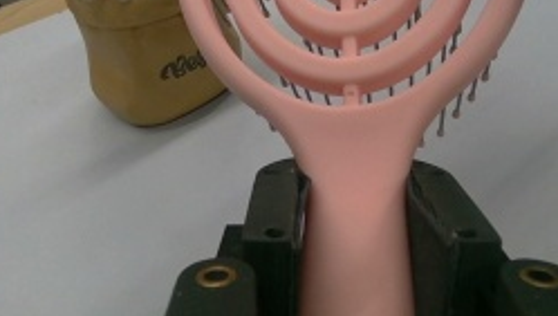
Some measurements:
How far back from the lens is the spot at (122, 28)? about 22.7 cm
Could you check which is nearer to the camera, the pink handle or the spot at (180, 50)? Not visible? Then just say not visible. the pink handle
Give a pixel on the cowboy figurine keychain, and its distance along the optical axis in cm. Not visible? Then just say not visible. not visible
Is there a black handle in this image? no
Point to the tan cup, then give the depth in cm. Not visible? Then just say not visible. (151, 39), 23.4 cm
